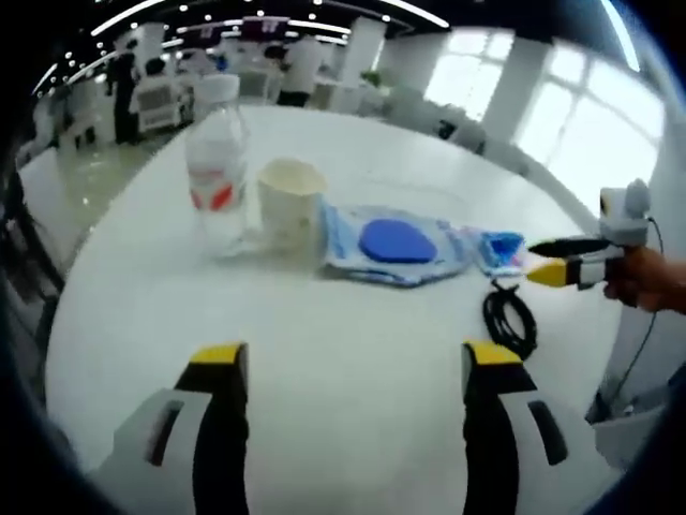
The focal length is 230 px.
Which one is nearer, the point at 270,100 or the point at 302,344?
the point at 302,344

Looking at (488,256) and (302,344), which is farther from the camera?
(488,256)

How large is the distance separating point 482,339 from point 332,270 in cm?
19.6

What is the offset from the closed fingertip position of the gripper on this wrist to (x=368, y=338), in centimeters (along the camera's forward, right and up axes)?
(7.4, 1.8, -2.7)

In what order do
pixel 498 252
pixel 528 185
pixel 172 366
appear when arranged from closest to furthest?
pixel 172 366, pixel 498 252, pixel 528 185

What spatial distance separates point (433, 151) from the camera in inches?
30.09

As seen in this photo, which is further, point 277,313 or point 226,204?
point 277,313

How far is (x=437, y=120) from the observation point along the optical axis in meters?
2.273

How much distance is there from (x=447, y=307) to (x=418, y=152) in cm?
59.3

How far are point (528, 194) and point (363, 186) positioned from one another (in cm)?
108.6

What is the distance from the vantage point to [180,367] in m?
0.128

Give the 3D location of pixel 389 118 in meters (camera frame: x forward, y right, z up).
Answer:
(2.255, 0.433, 1.541)

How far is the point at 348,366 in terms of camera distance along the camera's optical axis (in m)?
0.175

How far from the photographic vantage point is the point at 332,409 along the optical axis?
14.6 centimetres

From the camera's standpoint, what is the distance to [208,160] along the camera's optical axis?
140mm

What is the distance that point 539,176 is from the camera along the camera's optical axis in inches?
68.75

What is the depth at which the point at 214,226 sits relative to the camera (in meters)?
0.186

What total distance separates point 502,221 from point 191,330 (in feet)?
2.111

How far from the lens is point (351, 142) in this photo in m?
0.572

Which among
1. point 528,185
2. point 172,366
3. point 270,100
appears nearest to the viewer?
point 172,366

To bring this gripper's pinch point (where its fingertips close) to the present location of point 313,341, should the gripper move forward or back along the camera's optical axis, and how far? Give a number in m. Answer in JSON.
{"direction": "forward", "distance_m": 0.059}

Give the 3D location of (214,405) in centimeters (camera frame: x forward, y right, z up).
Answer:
(5.7, -4.9, -5.4)

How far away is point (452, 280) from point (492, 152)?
1399 millimetres

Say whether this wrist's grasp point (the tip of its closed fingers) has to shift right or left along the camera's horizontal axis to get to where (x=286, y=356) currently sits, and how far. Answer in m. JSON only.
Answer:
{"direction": "left", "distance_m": 0.051}

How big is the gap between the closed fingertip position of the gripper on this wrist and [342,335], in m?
0.074

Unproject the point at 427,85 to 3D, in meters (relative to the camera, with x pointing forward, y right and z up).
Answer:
(2.903, 1.267, 2.823)

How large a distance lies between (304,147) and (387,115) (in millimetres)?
2341
